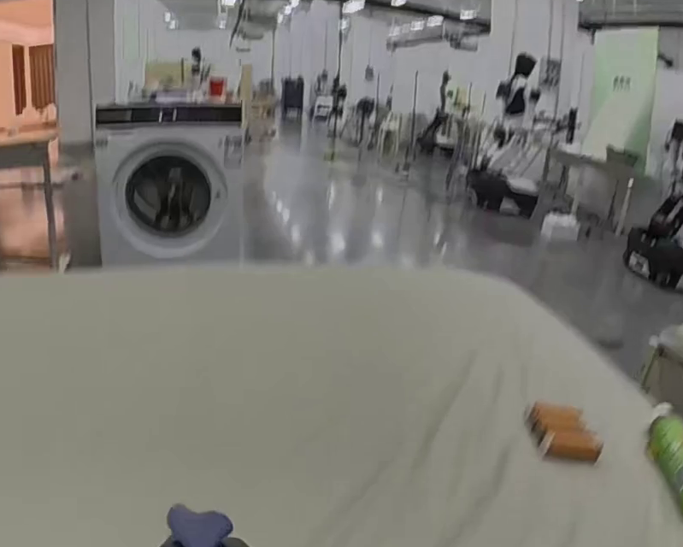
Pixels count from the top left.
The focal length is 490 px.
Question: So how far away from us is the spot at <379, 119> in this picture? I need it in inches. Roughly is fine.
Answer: 296 in.

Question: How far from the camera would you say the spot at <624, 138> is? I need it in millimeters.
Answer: 4463 mm.

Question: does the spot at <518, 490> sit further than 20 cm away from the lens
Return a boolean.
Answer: True

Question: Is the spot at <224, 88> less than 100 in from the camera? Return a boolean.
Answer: True

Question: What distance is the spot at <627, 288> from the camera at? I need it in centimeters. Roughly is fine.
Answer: 317 cm.

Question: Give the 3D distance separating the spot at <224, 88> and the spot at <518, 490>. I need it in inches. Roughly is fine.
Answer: 74 in.

